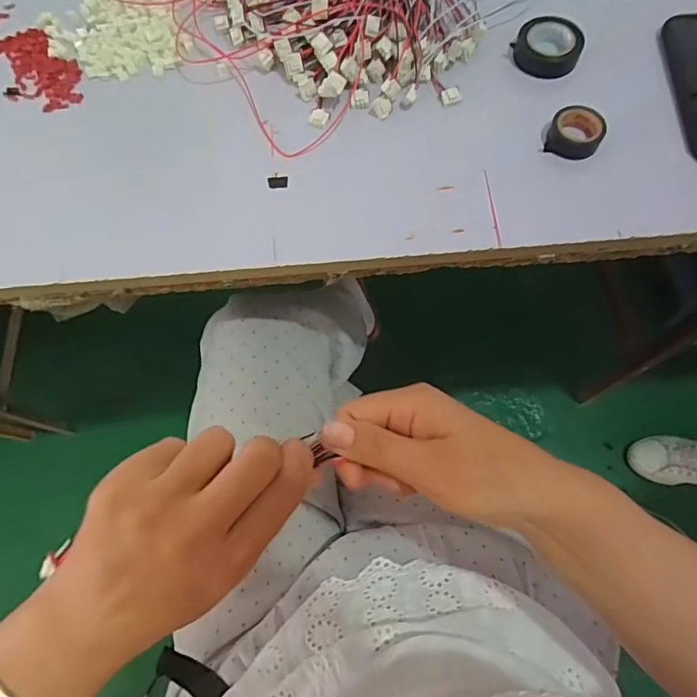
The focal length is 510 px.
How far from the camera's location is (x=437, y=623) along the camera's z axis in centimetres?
39.1

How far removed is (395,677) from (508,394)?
3.142ft

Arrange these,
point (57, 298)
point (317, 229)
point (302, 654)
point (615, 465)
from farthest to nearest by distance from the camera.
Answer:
point (615, 465), point (317, 229), point (57, 298), point (302, 654)

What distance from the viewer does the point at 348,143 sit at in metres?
0.547

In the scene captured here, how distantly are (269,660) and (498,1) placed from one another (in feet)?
2.116

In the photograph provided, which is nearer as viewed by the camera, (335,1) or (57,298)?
(57,298)

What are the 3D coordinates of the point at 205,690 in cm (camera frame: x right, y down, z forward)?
(-11.6, 27.7, 42.4)

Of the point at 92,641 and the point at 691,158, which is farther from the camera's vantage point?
the point at 691,158

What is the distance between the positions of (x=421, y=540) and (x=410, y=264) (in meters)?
0.253

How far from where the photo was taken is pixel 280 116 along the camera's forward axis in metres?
0.519

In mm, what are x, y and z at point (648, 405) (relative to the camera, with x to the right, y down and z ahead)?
(672, 127, 1149)

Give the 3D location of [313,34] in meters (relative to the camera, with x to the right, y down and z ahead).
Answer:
(-0.033, -0.292, 0.465)

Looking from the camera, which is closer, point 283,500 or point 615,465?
point 283,500

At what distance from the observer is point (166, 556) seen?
0.220 metres

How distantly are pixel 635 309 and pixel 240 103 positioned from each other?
3.017 feet

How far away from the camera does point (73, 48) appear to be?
1.658ft

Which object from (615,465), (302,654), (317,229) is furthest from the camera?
(615,465)

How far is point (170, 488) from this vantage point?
0.752ft

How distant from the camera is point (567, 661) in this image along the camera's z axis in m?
0.398

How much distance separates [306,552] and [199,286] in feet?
0.889

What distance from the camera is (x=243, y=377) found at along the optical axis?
0.516 m

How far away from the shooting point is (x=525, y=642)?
39.5 centimetres

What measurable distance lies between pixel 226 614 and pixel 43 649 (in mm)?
241
